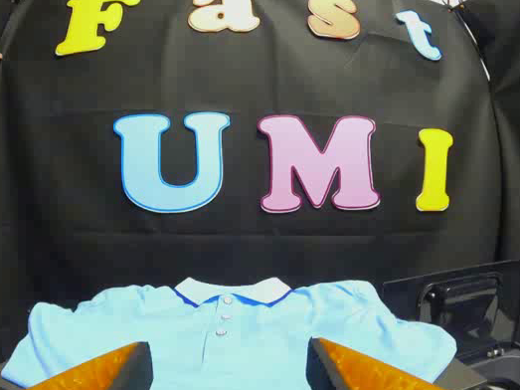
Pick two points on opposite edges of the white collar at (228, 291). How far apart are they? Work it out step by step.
Real size ~ 14.9 cm
Edge pixels: (178, 292), (289, 291)
Apparent size = sqrt((289 - 178)**2 + (292 - 291)**2) = 111 px
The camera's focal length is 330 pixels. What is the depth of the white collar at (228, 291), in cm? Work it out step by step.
Depth = focal length * real size / apparent size = 330 * 14.9 / 111 = 44.3 cm
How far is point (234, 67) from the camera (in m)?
0.909
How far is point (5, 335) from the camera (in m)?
0.842
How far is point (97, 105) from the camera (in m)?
0.878
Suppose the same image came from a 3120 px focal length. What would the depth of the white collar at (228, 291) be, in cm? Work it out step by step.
Depth = focal length * real size / apparent size = 3120 * 14.9 / 111 = 418.8 cm
